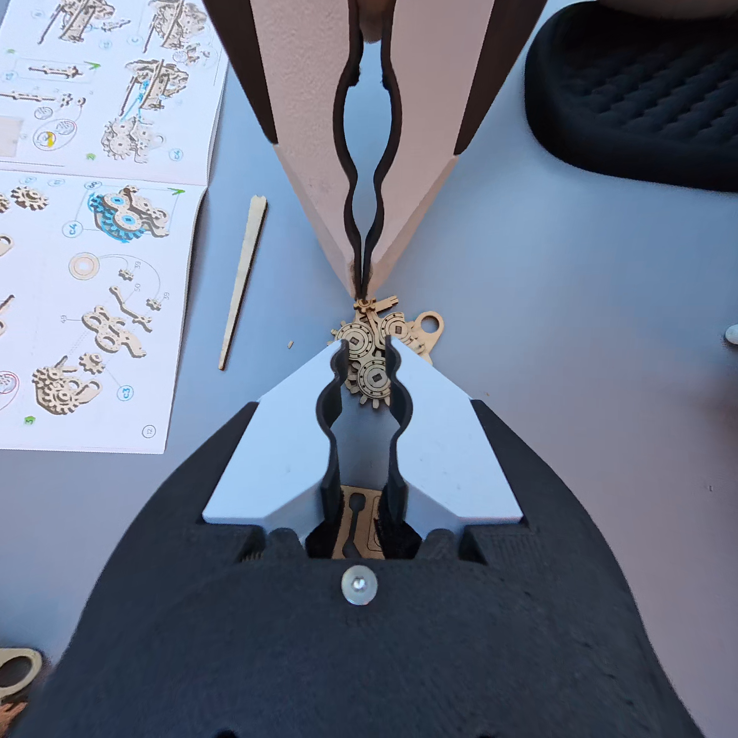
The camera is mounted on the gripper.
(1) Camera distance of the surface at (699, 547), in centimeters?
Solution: 15.7 centimeters.
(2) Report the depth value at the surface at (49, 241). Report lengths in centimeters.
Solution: 16.3 centimeters.
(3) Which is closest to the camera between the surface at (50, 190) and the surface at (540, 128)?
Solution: The surface at (50, 190).
